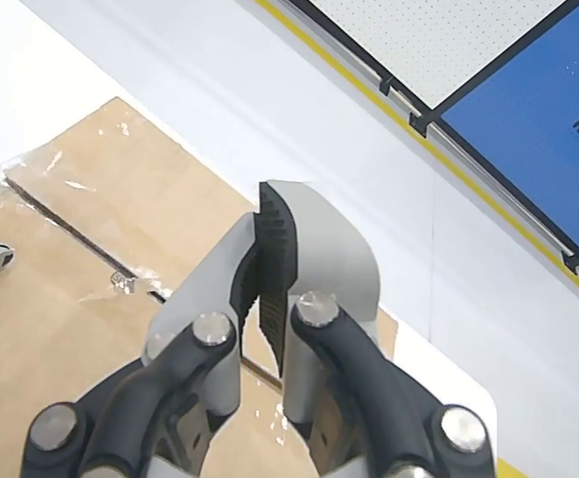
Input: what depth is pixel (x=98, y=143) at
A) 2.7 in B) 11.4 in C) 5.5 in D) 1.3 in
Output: B) 11.4 in
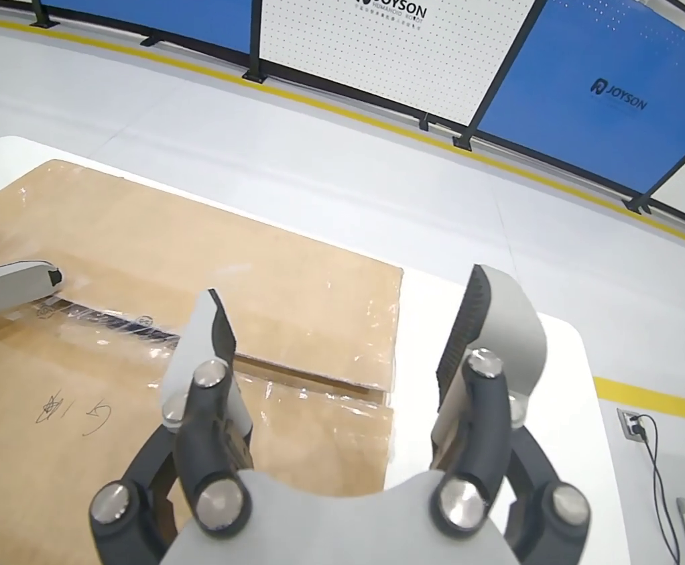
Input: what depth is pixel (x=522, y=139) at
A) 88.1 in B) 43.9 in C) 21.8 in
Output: A) 88.1 in
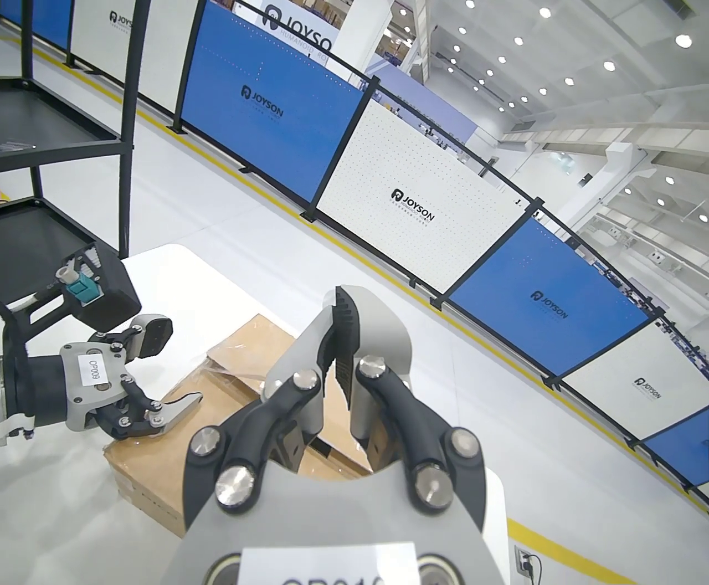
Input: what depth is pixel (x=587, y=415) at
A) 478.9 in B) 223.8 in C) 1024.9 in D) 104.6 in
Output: D) 104.6 in
